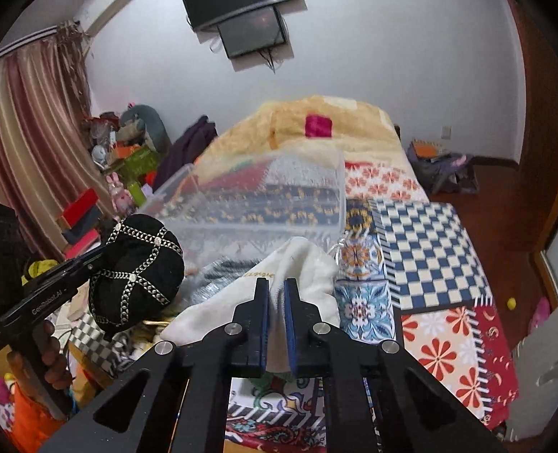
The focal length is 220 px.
Input: Using depth, how far is the surface at column 105, row 209 from the patchwork quilt @ column 423, row 245?
Output: 203.2 cm
Input: How far does the patchwork quilt @ column 423, row 245 lie from the point of view of this shot?
Output: 22.1 cm
Input: The surface at column 413, row 388 is less than 10 cm from camera, true? Yes or no?
Output: yes
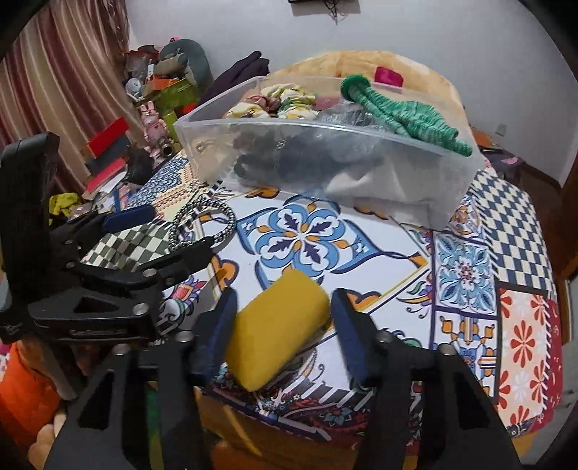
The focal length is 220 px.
Input: Using depth, how far is the floral scrunchie @ column 285, row 99 from the yellow sponge @ column 278, row 327?
Output: 19.2 cm
Input: How far does the yellow sponge @ column 278, row 327 lie from the point of view of this shot?
Output: 10.2 cm
Input: The surface at column 133, row 258 is less than 30 cm from camera, true? Yes or no?
Output: yes
